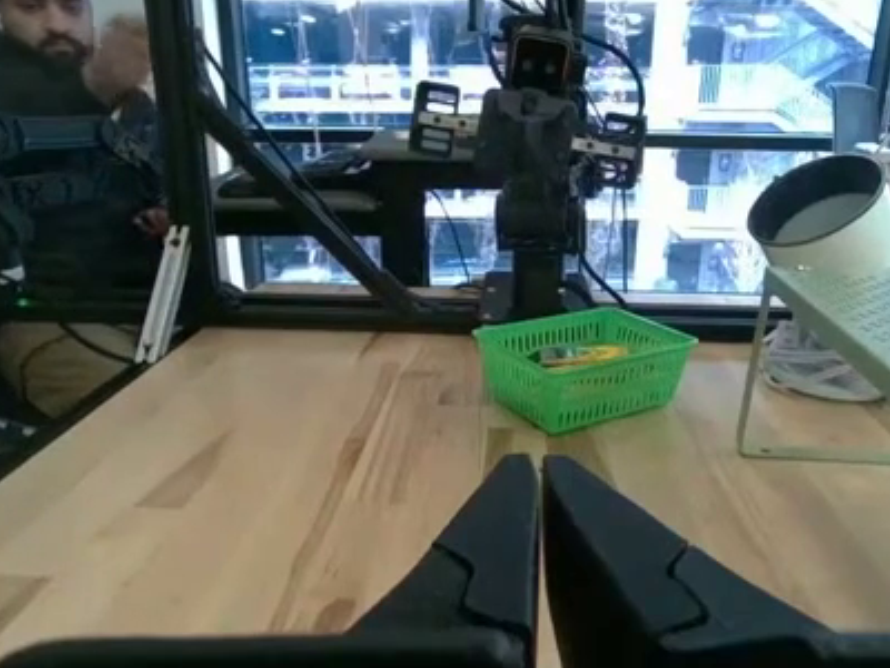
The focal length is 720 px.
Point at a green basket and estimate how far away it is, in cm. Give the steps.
Position in the image: (564, 399)
Edge pixels: (490, 385), (687, 352)
Size in the image = √((687 - 490)² + (385 - 352)²) = 200 px
Actual size ≈ 16.1 cm
Depth = focal length × actual size / size in the image = 720 × 16.1 / 200 = 58.0 cm
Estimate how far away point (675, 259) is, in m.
3.511
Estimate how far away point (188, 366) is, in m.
0.675
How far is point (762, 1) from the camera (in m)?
3.365
